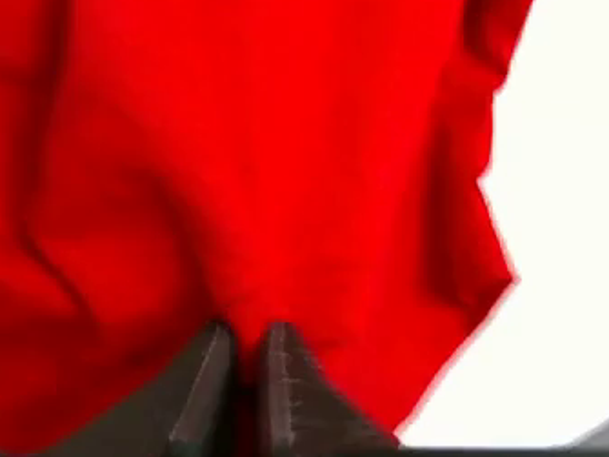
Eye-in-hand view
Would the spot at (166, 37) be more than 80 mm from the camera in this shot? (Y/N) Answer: Y.
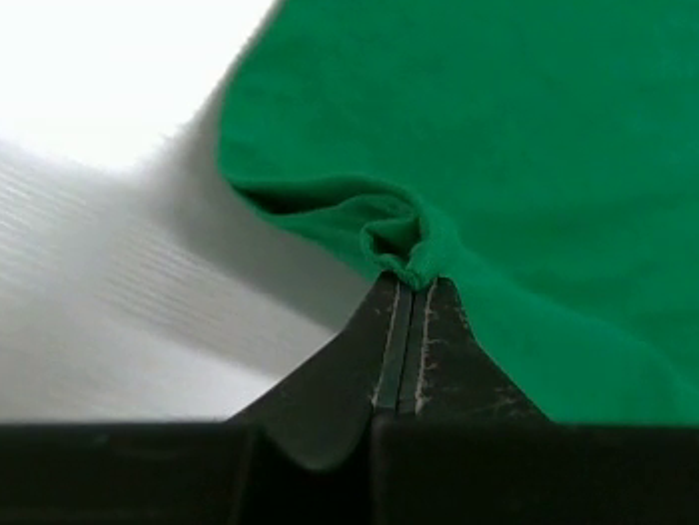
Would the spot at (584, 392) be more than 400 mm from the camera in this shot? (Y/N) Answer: N.
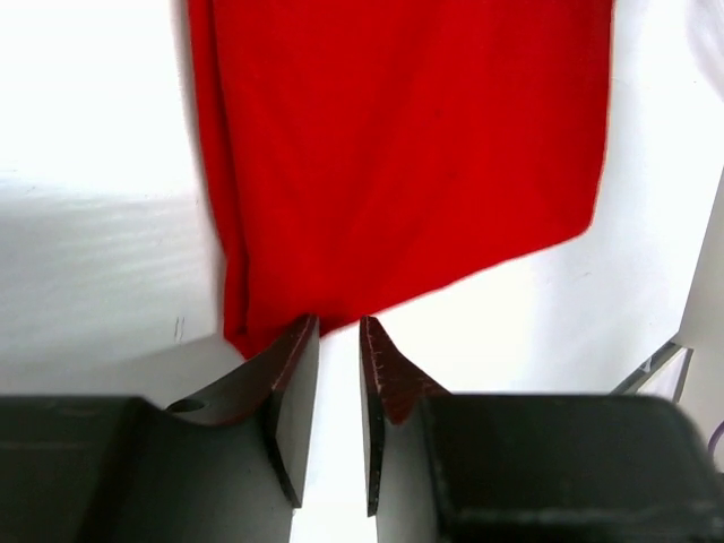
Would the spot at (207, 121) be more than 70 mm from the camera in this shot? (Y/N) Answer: Y.
